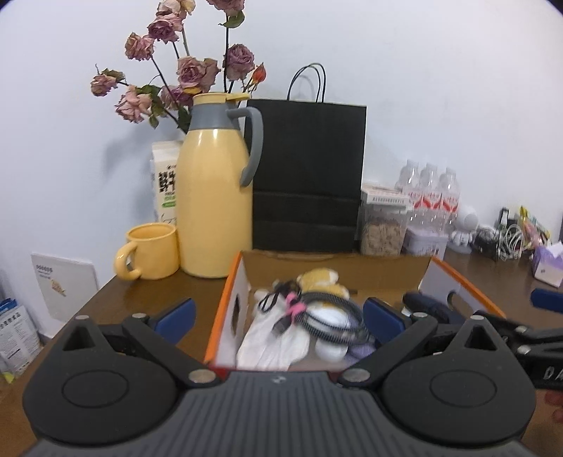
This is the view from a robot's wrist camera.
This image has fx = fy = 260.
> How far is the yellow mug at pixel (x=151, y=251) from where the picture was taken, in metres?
0.404 metres.
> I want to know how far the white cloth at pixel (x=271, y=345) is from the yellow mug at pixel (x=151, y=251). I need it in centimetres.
27.7 centimetres.
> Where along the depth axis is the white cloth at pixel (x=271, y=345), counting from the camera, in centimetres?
23.6 centimetres.
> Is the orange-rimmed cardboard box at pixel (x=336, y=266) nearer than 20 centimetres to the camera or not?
No.
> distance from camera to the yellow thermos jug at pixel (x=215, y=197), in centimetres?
40.2 centimetres.
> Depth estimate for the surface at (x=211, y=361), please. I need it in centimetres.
17.8 centimetres.
